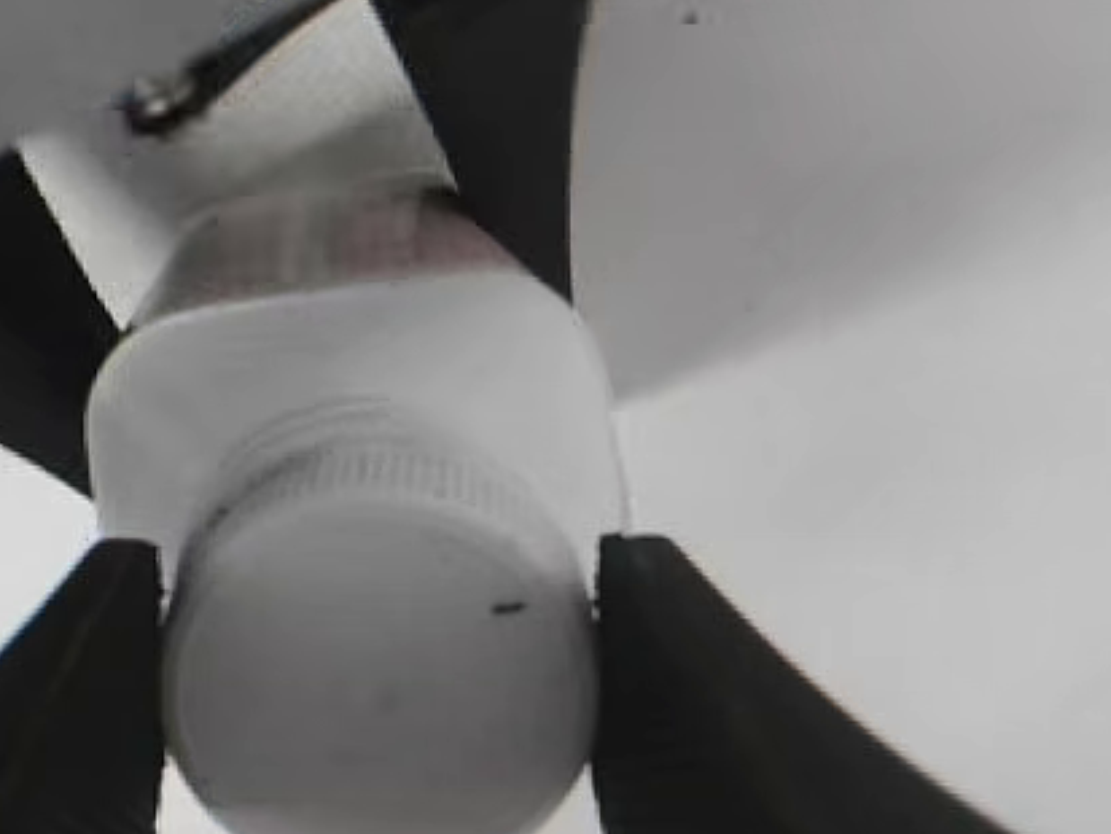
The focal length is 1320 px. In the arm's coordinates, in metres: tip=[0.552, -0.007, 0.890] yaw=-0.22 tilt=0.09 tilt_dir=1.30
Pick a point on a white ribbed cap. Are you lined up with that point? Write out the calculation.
White ribbed cap: pixel (377, 692)
Going straight down, the gripper lands at: (383, 639)
Gap right in the image ≈ -0.001 m
Gap up in the image ≈ 0.003 m
Image right, in the arm's axes = (cos(yaw), sin(yaw)) = (cos(-0.22), sin(-0.22)) = (0.976, -0.218)
Image up, in the arm's axes = (-sin(yaw), cos(yaw)) = (0.218, 0.976)
Move = gap right * image right + gap up * image up = -0.001 * (0.976, -0.218) + 0.003 * (0.218, 0.976) = (0.000, 0.003) m
New position = tip + move = (0.552, -0.007) + (0.000, 0.003) = (0.552, -0.004) m
Distance to move = sqrt(0.000^2 + 0.003^2) = 0.003 m
Lined up (within 0.02 m)? 0.003 < 0.02, so yes
